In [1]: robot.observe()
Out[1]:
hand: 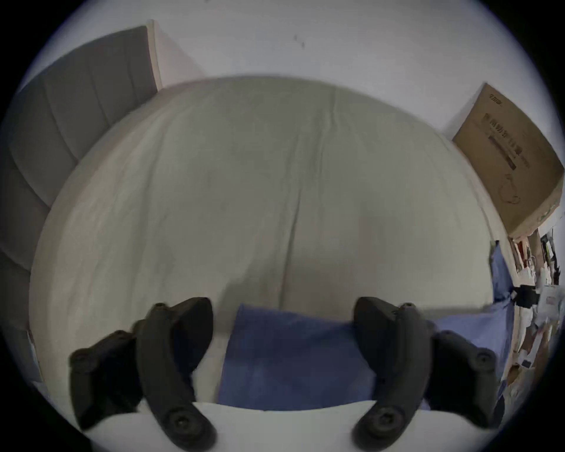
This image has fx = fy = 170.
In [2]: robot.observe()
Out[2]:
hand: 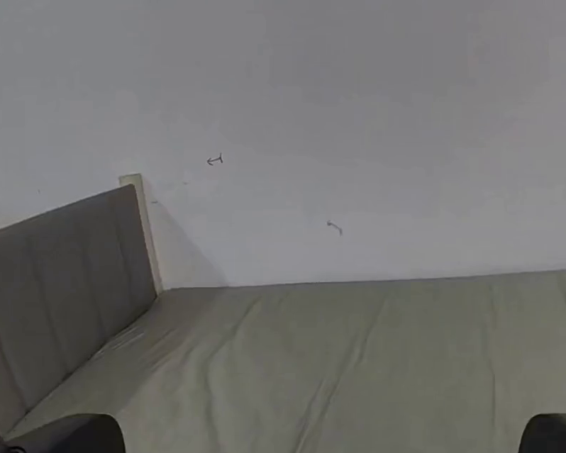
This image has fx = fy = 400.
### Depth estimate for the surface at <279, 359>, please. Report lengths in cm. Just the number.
79.4

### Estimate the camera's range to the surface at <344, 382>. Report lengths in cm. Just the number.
68.6

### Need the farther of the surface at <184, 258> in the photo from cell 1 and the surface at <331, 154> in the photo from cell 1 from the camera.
surface at <331, 154> in the photo from cell 1

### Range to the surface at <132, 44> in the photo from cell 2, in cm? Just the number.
112.2

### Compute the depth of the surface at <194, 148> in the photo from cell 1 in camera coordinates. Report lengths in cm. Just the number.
17.5

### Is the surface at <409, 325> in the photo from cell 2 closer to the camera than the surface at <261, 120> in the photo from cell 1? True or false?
false

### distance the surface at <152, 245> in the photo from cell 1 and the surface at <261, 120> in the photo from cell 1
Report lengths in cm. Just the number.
21.9

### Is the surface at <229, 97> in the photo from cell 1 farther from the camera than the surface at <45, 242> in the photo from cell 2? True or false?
false

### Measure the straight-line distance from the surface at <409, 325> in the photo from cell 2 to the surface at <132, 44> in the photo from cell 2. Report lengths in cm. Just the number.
111.9

